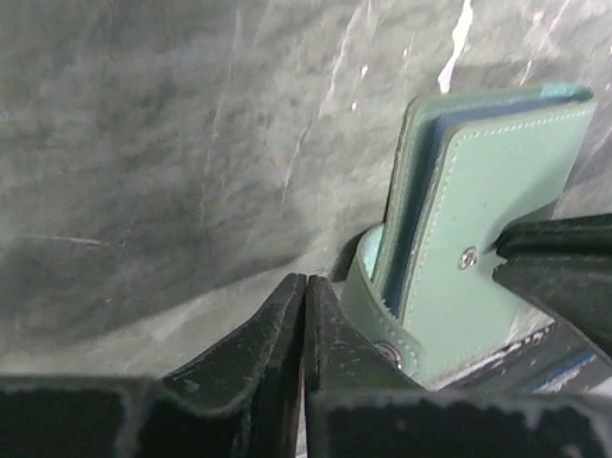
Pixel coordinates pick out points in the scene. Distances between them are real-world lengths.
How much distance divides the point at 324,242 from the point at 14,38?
97 mm

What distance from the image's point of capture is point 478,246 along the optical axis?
183 millimetres

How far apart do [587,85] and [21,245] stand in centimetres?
19.1

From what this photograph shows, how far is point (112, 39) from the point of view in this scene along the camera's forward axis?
10.1 centimetres

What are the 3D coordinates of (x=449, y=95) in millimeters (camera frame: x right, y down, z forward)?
(42, -39, 159)

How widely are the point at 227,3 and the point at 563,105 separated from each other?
11.8 centimetres

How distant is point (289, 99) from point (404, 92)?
0.037 metres

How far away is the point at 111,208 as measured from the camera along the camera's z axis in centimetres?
12.0

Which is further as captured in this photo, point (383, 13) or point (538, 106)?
point (538, 106)

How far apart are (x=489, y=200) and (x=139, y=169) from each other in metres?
0.108

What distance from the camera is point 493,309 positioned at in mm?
220

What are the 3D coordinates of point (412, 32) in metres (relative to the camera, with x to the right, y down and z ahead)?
(0.028, -0.051, 0.139)

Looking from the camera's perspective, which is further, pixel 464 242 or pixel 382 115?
pixel 464 242

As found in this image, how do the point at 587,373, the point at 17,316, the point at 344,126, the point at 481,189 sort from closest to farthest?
the point at 17,316 → the point at 344,126 → the point at 481,189 → the point at 587,373

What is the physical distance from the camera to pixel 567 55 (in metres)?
0.180

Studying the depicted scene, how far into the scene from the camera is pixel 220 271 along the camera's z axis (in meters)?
0.148

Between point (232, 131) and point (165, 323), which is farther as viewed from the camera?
point (165, 323)

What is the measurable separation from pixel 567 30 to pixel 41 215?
164 mm

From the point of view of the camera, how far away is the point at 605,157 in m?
0.237

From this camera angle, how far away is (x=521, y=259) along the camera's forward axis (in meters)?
0.180

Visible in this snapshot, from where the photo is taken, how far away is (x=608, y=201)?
26.5 centimetres

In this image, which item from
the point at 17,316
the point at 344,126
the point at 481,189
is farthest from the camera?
the point at 481,189

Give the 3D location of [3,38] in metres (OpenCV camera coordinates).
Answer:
(-0.050, -0.032, 0.092)
